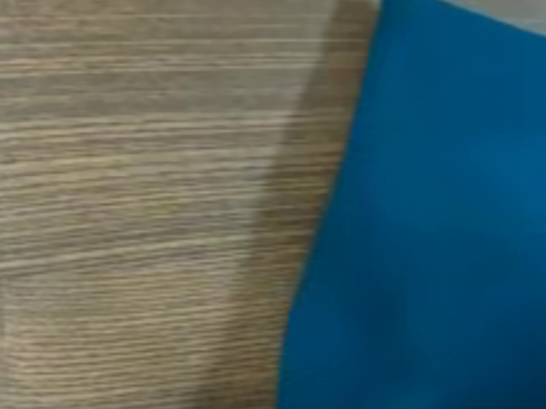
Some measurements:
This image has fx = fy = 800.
In three-dimensional space, how far apart are the point at (331, 111) and the point at (130, 273)?
Answer: Looks like 91 mm.
Assess if the point at (30, 393) is at a larger distance from the camera than the point at (285, 40). Reply YES or NO.
Answer: NO
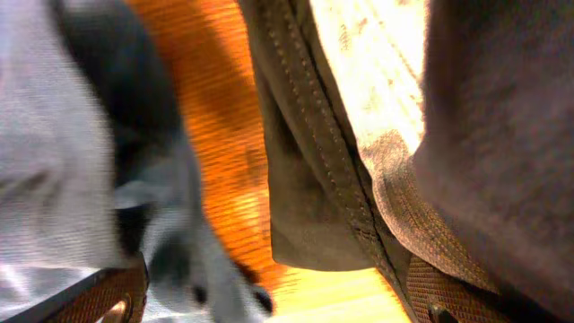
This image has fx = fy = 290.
In three-dimensional space, how far apart are the point at (164, 39) and the point at (201, 132)?
Answer: Looks like 39 mm.
Assess if the point at (147, 21) is at a larger distance from the camera than the point at (461, 294). Reply YES or NO.
Answer: YES
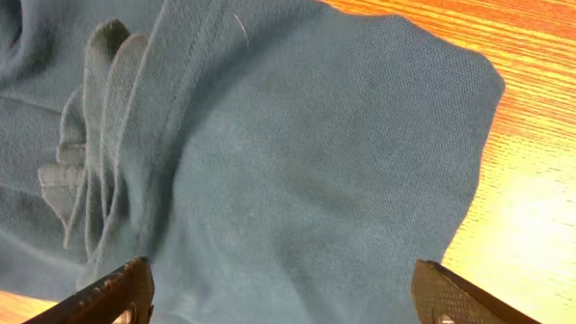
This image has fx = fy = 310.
In three-dimensional space, how far apart are the point at (356, 125) and the point at (19, 202)?
Answer: Looks like 221 mm.
Assess if the point at (312, 13) is at a larger distance from the camera than the point at (109, 265). Reply YES or NO.
Answer: NO
